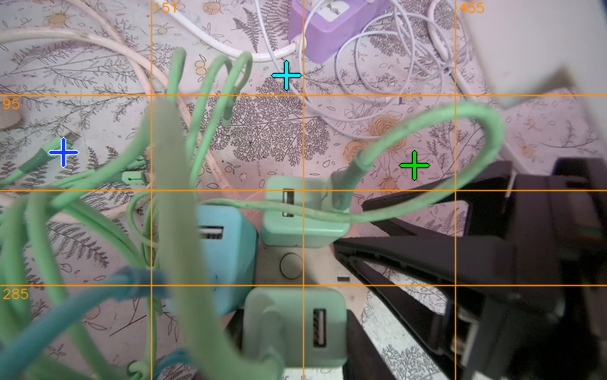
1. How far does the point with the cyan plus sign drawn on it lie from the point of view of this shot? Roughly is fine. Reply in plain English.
It's roughly 211 millimeters from the lens.
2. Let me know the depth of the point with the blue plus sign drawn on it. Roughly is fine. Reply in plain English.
Estimated at 161 millimeters.
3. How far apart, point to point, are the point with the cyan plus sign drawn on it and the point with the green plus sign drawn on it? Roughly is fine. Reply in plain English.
Best guess: 148 millimeters.
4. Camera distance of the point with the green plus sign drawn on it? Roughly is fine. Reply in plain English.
It's about 200 millimeters away.
